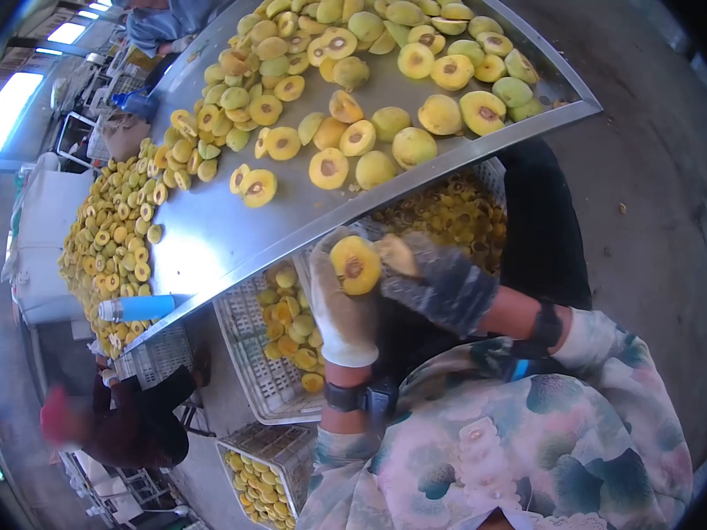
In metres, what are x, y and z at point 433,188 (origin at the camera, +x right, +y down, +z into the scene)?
(0.220, -0.210, 0.701)

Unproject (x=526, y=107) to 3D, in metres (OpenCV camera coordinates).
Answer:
(0.252, -0.230, 0.284)

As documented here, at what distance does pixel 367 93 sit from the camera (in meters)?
0.425

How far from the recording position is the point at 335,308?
0.282 metres

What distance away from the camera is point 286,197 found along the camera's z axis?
1.558 feet

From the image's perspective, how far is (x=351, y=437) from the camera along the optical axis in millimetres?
305

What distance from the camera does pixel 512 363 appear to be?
246 mm

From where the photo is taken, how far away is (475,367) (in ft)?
1.010

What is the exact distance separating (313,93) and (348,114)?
173mm

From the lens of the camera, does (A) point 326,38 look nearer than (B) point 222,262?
Yes

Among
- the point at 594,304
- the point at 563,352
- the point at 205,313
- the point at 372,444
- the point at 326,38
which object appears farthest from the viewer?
the point at 205,313

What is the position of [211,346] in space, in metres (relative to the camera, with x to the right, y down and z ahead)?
(-0.645, 0.366, 1.070)

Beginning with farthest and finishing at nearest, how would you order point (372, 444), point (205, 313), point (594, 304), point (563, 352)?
point (205, 313) → point (594, 304) → point (372, 444) → point (563, 352)

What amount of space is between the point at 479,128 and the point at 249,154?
0.475m

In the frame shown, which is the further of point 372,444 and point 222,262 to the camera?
point 222,262

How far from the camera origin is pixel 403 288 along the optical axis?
261mm

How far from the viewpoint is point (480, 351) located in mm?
325

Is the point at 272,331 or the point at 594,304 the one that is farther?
the point at 272,331

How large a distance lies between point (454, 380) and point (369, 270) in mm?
182

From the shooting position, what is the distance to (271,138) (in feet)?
1.445

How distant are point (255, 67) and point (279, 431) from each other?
3.906 feet

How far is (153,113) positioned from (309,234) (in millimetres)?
1053

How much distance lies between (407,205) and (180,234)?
2.118 ft
